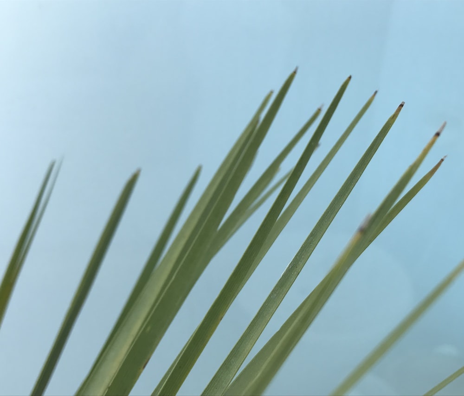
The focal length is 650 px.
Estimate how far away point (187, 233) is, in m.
0.400
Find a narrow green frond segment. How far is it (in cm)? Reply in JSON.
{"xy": [183, 234], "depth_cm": 40.2}
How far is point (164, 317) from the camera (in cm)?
34.4
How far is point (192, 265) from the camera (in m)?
0.353
